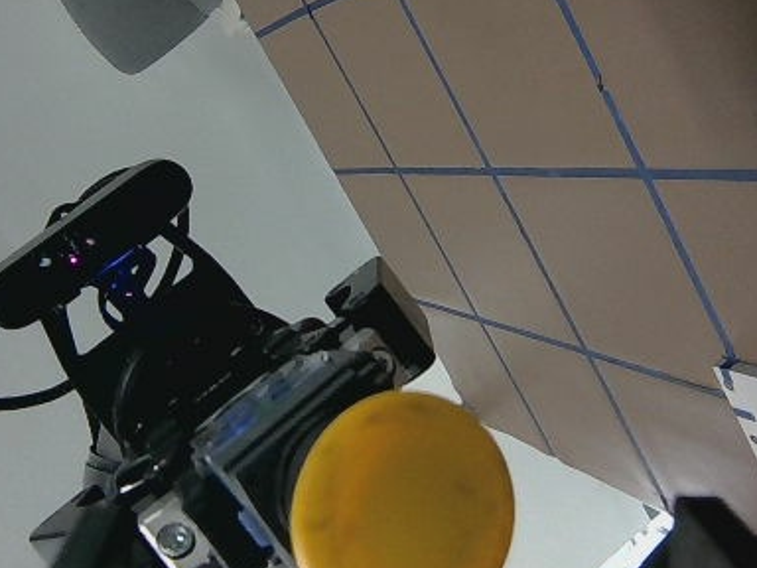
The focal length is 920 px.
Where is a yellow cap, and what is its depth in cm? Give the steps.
Location: (405, 505)
Edges: (297, 481), (507, 551)
Size in pixels = sqrt((507 - 297)**2 + (551 - 481)**2) = 221 px
True size ~ 3.8 cm
Distance from the camera = focal length * true size / size in pixels = 920 * 3.8 / 221 = 15.8 cm
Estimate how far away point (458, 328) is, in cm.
134.7
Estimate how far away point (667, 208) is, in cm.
75.9
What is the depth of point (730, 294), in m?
0.752
